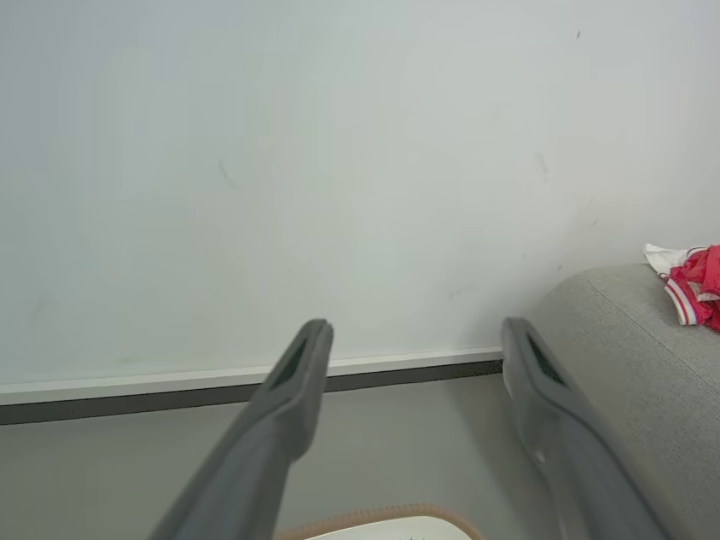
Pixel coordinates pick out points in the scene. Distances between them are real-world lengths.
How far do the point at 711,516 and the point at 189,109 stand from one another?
0.664 metres

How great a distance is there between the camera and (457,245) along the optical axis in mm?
641

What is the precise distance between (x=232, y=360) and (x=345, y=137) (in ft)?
1.210

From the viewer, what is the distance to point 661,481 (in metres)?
0.389

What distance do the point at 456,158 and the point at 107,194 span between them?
0.418m

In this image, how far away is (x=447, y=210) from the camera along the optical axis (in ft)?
1.975

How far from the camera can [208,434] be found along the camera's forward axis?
629mm

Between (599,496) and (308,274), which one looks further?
(308,274)

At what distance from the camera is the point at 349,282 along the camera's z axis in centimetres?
62.6

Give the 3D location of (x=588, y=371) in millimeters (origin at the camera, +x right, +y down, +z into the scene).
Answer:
(291, 129, 493)

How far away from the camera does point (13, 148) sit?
0.438 m

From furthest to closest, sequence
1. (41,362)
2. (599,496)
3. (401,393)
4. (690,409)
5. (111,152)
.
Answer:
(401,393) > (41,362) > (111,152) > (690,409) > (599,496)

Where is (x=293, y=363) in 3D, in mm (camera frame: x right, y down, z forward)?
(-15, 21, 95)

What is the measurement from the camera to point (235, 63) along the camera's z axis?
17.57 inches

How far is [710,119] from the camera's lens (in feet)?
2.086

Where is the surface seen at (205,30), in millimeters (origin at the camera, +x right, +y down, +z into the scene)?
(-148, -231, 426)

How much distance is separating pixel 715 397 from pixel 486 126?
16.36 inches

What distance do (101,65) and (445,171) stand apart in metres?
0.394

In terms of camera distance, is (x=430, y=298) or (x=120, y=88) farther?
(x=430, y=298)

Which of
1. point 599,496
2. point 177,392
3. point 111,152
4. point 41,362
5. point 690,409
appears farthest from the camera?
point 177,392

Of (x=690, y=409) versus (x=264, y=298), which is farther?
(x=264, y=298)

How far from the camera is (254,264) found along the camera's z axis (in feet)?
1.867

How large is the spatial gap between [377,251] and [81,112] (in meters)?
0.365
